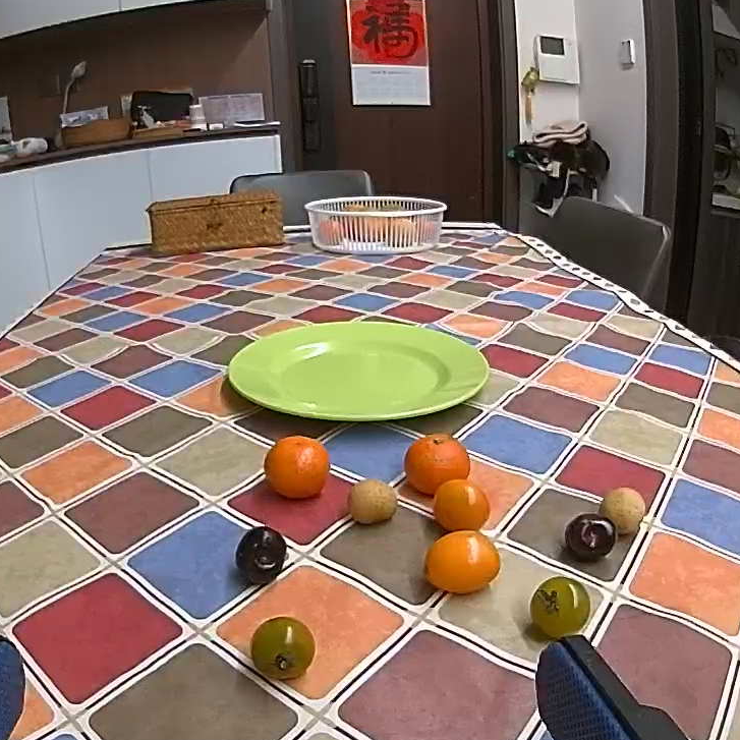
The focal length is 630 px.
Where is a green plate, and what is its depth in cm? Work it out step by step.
Location: (340, 370)
Edges: (228, 371), (488, 371)
Apparent size = 488 - 228 = 260 px
Real size ≈ 21.6 cm
Distance from the camera = focal length · real size / apparent size = 630 · 21.6 / 260 = 52.3 cm
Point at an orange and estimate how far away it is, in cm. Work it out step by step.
Location: (295, 465)
Edges: (265, 467), (328, 467)
Apparent size = 328 - 265 = 63 px
Real size ≈ 3.7 cm
Distance from the camera = focal length · real size / apparent size = 630 · 3.7 / 63 = 37.0 cm
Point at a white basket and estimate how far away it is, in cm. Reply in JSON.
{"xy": [340, 222], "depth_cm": 99.6}
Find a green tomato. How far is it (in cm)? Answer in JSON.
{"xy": [561, 608], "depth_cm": 25.2}
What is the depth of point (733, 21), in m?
1.521
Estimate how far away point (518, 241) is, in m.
1.088
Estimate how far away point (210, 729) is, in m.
0.237
